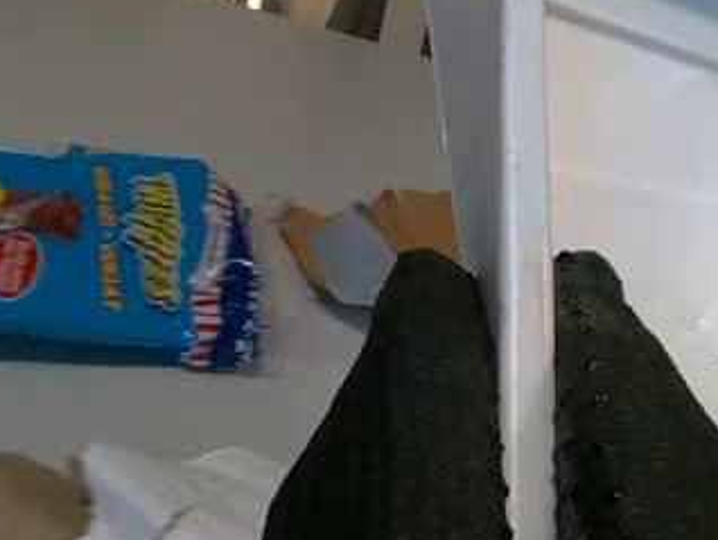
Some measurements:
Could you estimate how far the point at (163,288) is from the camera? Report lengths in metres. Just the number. 0.336
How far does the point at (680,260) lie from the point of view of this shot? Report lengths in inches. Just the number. 5.4
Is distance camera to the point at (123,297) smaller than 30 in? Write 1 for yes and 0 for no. 1
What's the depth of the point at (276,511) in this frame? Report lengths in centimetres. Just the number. 6.5
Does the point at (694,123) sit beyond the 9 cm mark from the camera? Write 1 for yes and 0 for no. 1
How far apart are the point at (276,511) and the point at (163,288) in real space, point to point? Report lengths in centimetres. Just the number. 27.8
